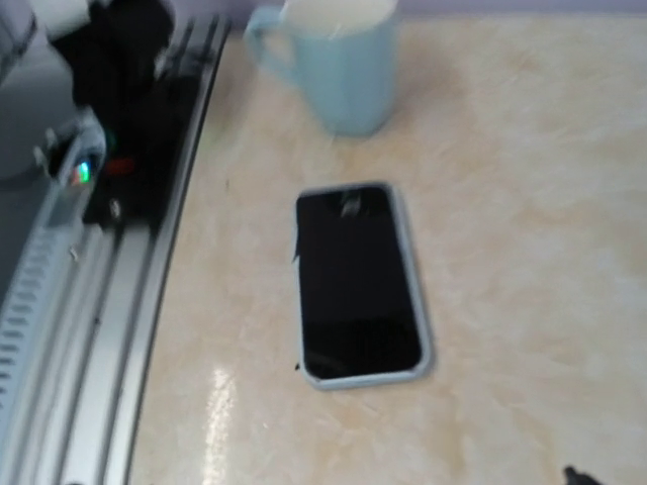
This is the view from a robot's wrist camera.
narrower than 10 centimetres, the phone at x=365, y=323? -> Yes
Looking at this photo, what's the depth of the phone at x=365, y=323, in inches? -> The depth is 12.2 inches.
